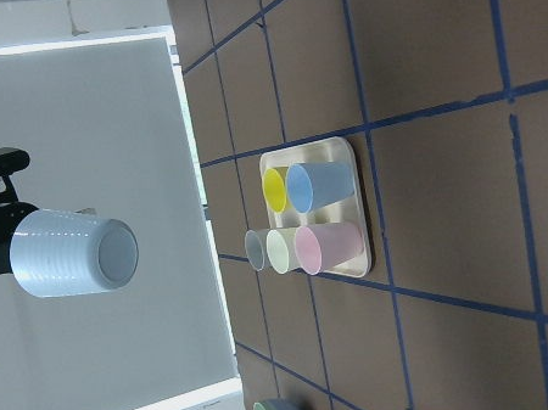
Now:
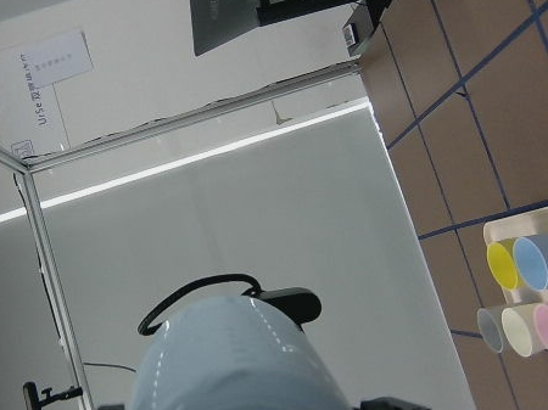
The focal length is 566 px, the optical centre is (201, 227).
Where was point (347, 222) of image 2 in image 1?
[133, 148]
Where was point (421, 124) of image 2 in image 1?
[218, 52]
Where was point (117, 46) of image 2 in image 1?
out of view
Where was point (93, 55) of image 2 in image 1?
out of view
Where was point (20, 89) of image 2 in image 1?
out of view
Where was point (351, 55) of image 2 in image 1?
out of view
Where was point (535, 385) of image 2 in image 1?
[282, 302]
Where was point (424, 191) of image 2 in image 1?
[212, 119]
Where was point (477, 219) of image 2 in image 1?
[256, 150]
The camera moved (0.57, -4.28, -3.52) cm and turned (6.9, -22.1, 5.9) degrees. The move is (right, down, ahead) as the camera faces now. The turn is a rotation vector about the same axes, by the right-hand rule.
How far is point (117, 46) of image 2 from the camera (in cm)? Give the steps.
Same point in image 1: out of view, so can't triangulate
Estimated depth ≈ 267.8 cm
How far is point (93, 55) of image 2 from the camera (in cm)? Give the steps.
Same point in image 1: out of view, so can't triangulate
Estimated depth ≈ 268.3 cm
